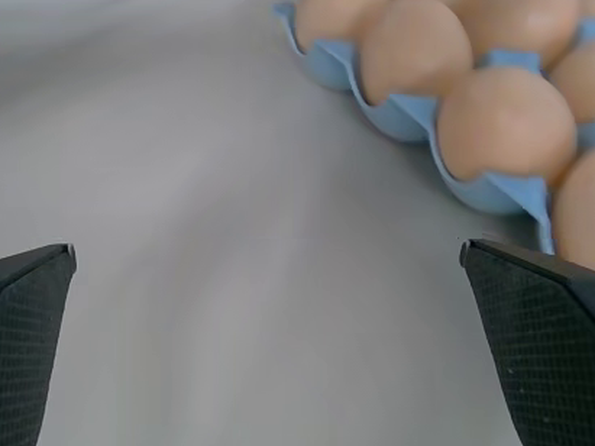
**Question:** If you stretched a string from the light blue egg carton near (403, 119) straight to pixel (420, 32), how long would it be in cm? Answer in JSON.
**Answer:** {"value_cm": 3.2}

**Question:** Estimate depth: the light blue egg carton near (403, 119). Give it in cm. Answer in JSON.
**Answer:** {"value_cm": 20.8}

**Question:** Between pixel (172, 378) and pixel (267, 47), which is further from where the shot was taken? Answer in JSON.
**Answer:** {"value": "pixel (267, 47)"}

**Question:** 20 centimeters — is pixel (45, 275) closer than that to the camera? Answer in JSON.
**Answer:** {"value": true}

